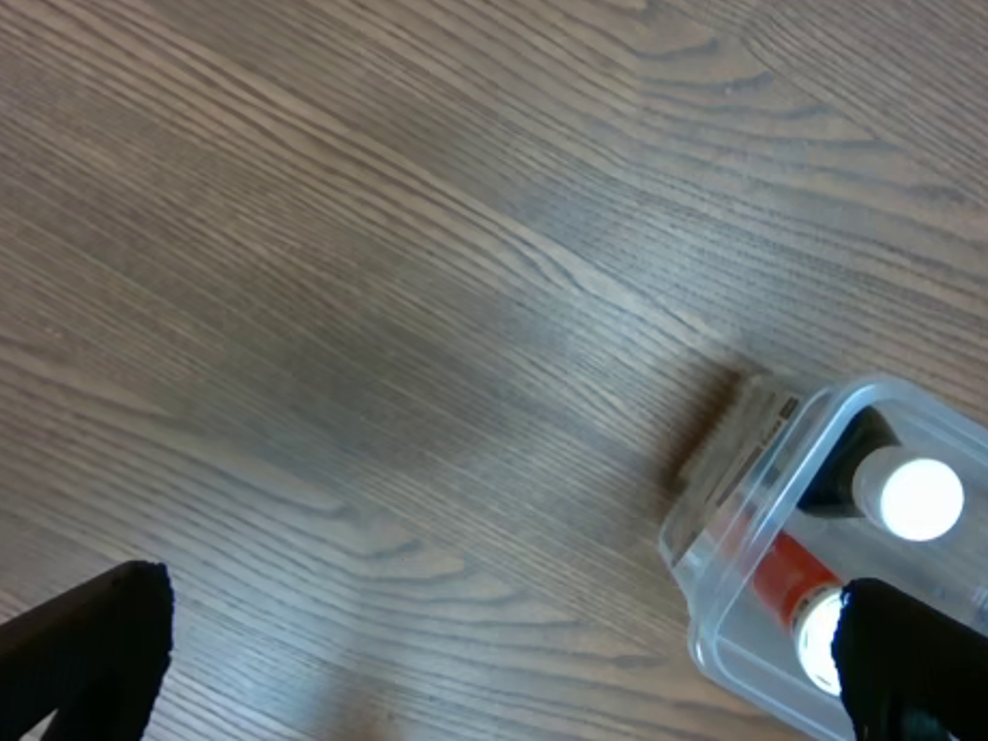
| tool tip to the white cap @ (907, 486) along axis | 12.4 cm |
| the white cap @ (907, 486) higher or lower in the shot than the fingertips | higher |
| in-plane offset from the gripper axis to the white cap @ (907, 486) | right by 14.0 cm and down by 7.2 cm |
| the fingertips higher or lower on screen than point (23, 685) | higher |
